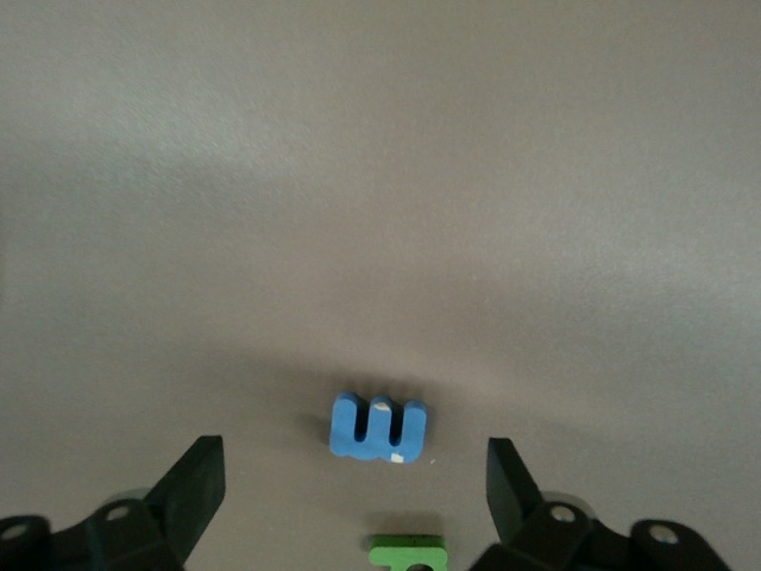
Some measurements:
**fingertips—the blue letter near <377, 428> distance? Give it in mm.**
18 mm

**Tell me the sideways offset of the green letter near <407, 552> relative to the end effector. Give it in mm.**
right: 20 mm

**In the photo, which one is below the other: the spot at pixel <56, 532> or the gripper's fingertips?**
the spot at pixel <56, 532>

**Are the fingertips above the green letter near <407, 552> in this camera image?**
yes

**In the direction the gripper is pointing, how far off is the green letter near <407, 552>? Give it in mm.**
18 mm

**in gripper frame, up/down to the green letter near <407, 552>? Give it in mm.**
down: 46 mm

